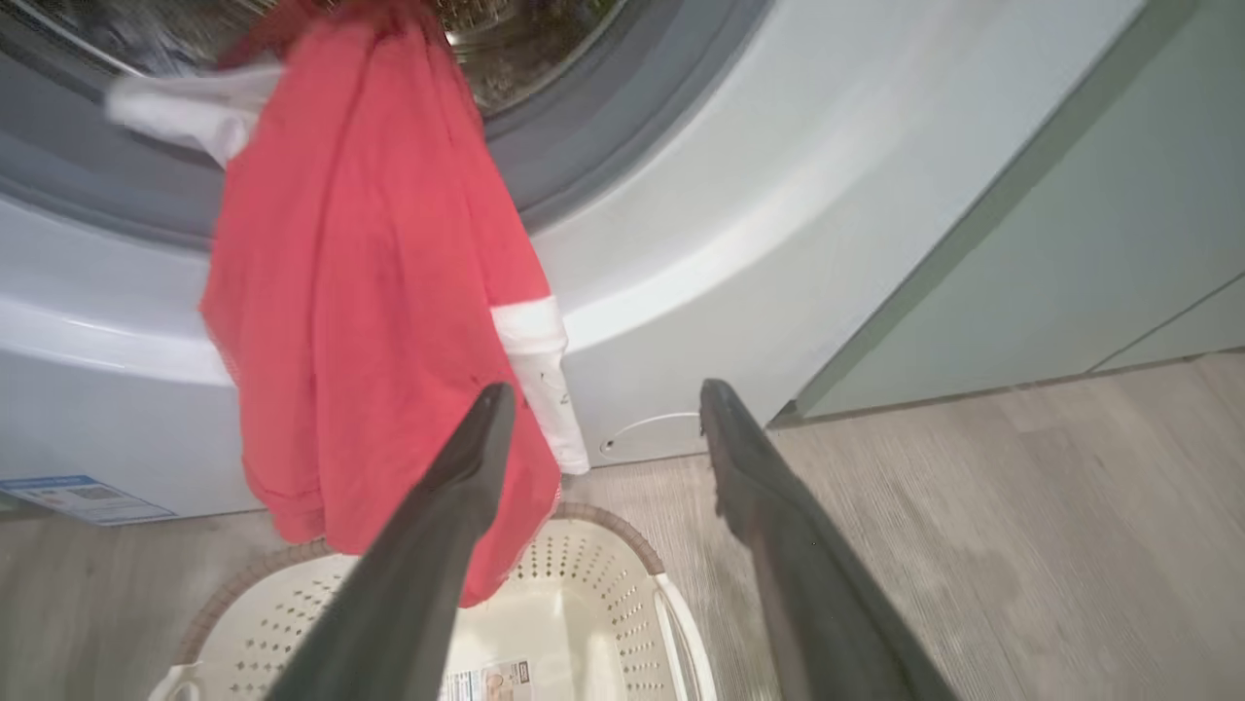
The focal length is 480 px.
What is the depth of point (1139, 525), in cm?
55.0
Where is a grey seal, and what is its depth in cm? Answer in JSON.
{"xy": [603, 128], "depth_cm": 18.4}
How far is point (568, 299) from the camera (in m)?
0.265
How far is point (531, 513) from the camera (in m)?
0.278
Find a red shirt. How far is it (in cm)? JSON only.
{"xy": [360, 293], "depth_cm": 19.5}
